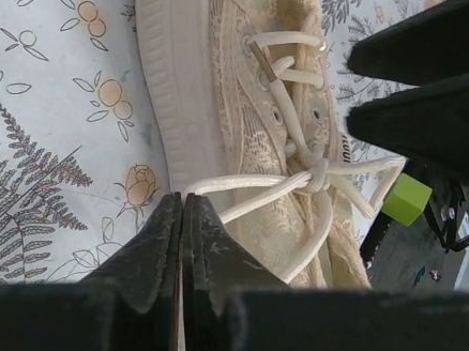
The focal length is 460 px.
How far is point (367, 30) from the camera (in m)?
0.361
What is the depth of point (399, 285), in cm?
35.8
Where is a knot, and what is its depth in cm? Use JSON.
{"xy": [320, 181], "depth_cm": 19.4}
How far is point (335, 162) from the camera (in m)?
0.207
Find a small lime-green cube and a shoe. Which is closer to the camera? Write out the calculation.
Small lime-green cube: pixel (405, 202), depth ≈ 34.6 cm
Shoe: pixel (228, 9), depth ≈ 18.5 cm
Comparison: 18.5 < 34.6
Answer: shoe
